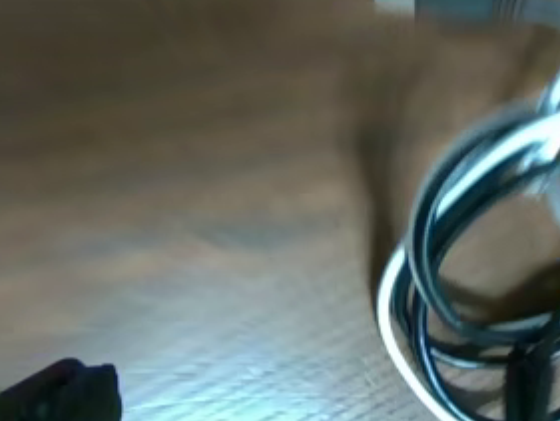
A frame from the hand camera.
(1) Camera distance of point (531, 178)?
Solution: Around 17.9 cm.
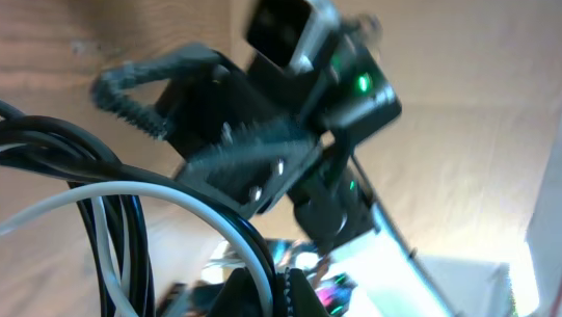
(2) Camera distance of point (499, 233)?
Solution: Around 88.0 cm.
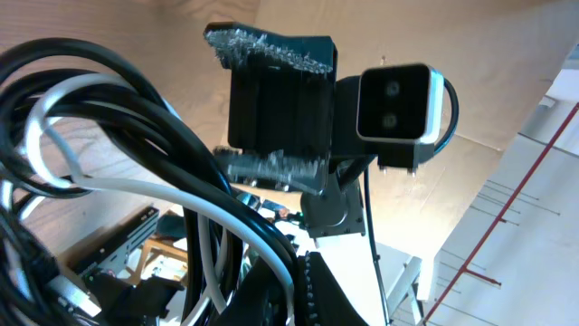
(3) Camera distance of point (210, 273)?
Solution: Around 8.5 cm.
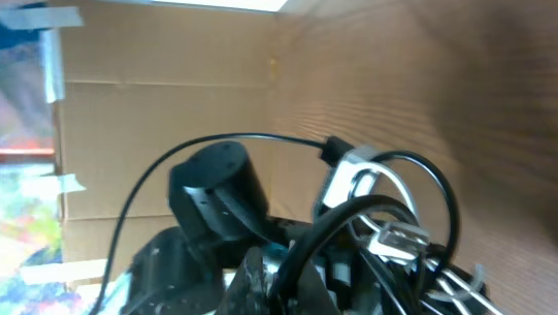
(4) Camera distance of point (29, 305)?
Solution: Around 94.6 cm.
